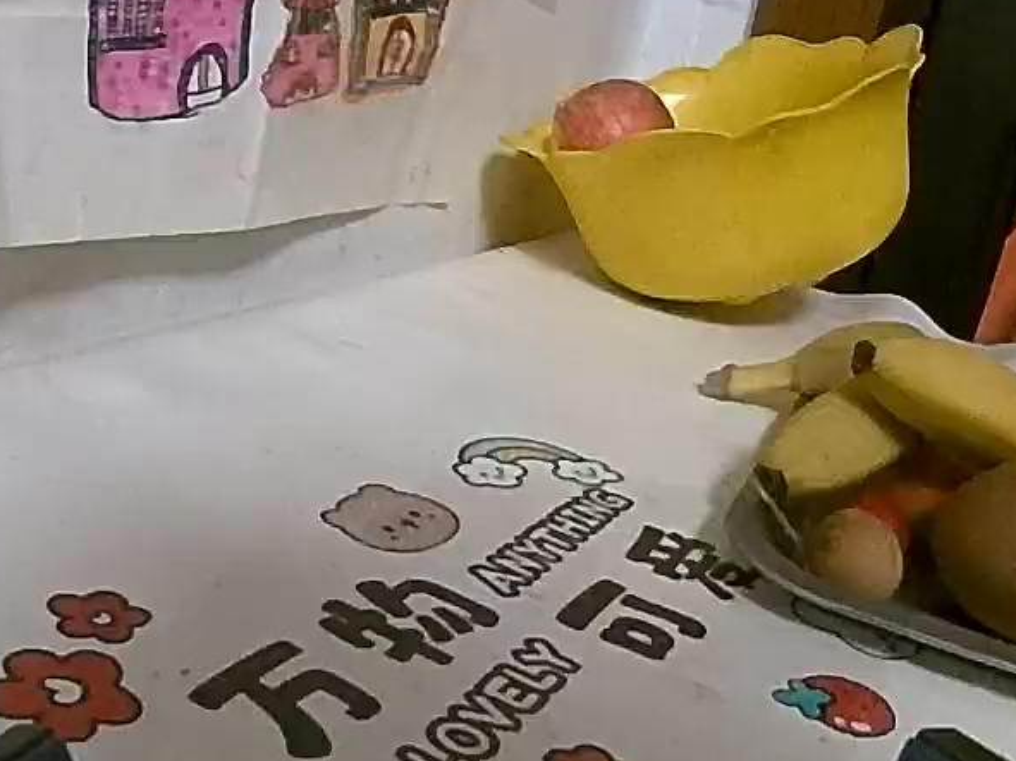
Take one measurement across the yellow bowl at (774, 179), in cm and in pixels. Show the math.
Real span ≈ 16.4 cm
Edge pixels: (583, 239), (906, 111)
Apparent span = sqrt((906 - 583)^2 + (239 - 111)^2) = 347 px
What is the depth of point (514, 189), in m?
0.667
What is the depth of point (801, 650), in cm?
31.4
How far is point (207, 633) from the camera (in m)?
0.262
